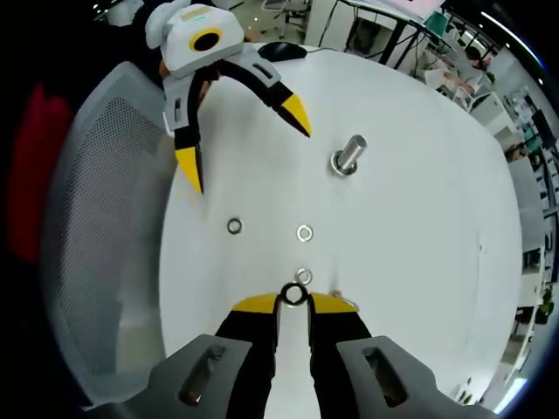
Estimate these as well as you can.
Looking through the camera, the point at (x=224, y=133) is about 23.9 cm away.
The camera is separated from the point at (x=355, y=92) by 28.0 cm.
Between the point at (x=271, y=65) and the point at (x=348, y=209), the one closer to the camera is the point at (x=271, y=65).
